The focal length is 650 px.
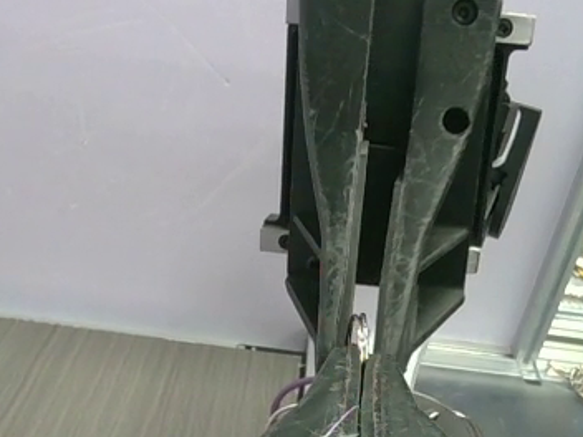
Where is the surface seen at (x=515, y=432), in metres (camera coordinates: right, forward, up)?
(0.262, 0.715, -0.250)

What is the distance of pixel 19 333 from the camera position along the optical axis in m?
0.786

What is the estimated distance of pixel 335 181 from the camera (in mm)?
176

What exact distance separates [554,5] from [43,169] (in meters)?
0.582

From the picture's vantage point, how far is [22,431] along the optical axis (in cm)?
65.1

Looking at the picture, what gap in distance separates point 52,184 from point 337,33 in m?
0.657

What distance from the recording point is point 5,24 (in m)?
0.709

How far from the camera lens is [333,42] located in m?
0.191

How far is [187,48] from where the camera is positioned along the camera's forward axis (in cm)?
70.4

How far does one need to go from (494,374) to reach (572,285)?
0.311 m

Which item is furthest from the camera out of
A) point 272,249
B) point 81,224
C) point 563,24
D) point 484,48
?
point 81,224

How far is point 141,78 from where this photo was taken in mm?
721

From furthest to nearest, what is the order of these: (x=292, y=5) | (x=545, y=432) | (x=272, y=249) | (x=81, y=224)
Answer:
(x=81, y=224) > (x=545, y=432) > (x=272, y=249) > (x=292, y=5)

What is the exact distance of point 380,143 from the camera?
20.4 centimetres

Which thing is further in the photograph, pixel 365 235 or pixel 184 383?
pixel 184 383

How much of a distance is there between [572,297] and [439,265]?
35.32 inches

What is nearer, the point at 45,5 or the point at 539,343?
the point at 45,5

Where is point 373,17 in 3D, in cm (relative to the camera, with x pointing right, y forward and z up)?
(2.4, 19.4, 5.8)

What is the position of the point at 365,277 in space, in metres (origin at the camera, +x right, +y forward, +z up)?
(0.025, 0.221, -0.020)

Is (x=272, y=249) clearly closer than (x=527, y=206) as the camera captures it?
Yes

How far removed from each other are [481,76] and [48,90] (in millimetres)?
638

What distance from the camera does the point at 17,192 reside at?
31.13 inches

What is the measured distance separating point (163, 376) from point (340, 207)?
2.038 feet
